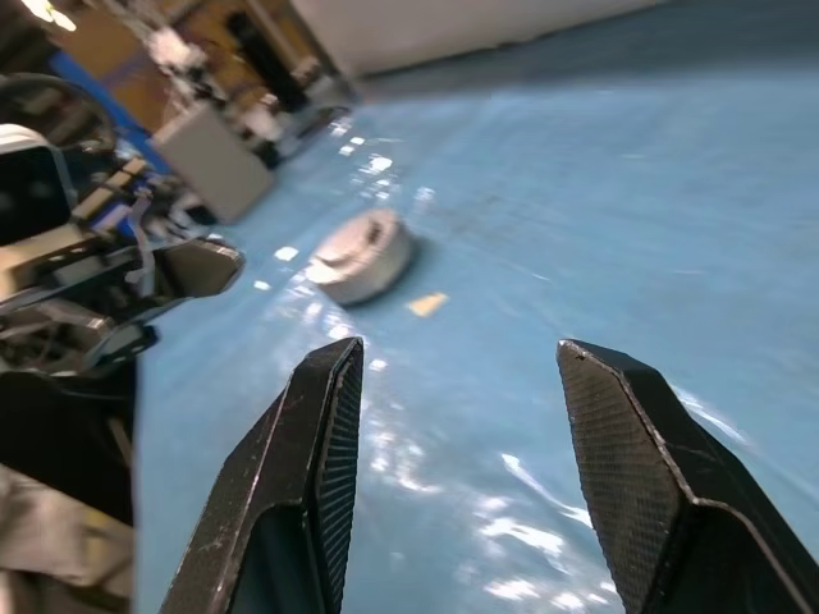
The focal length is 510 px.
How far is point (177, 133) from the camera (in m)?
0.808
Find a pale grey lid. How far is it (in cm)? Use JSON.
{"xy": [352, 243], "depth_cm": 41.7}
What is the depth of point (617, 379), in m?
0.077
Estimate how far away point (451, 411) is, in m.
0.282
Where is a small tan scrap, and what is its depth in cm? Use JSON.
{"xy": [426, 302], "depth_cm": 36.9}
